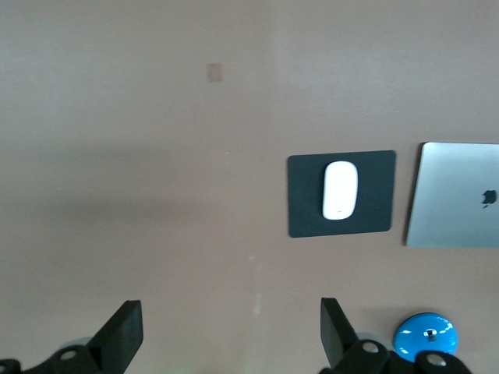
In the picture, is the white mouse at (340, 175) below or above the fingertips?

Above

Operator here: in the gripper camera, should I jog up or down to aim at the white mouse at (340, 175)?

up

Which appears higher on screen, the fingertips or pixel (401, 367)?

The fingertips

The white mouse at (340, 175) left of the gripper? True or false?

False

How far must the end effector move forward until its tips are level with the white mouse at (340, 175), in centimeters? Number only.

39.5

